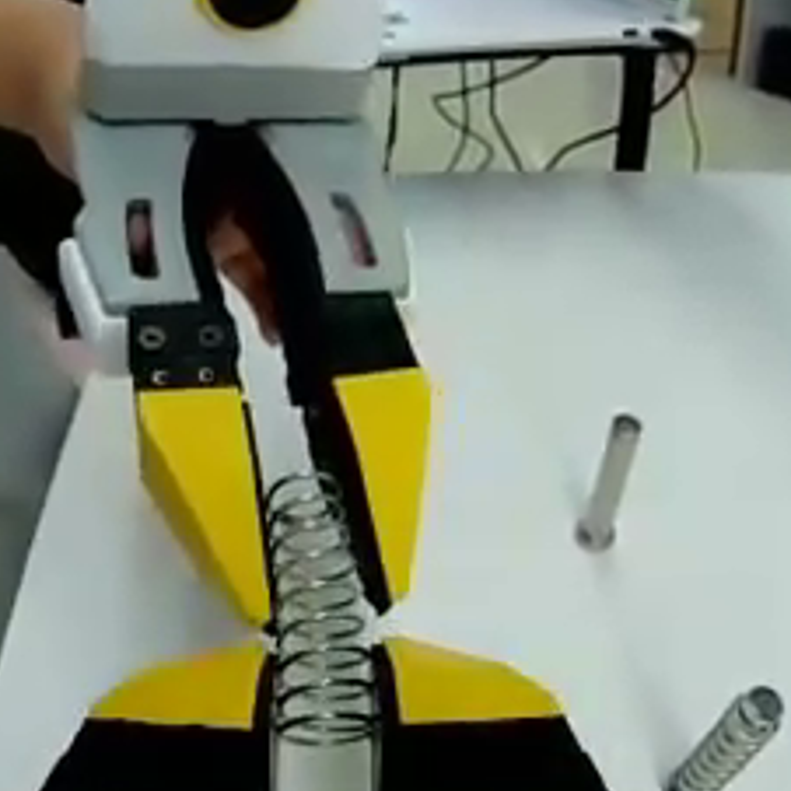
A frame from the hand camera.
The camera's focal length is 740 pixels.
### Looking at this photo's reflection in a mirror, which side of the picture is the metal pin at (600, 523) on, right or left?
left

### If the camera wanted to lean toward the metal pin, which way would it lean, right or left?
right

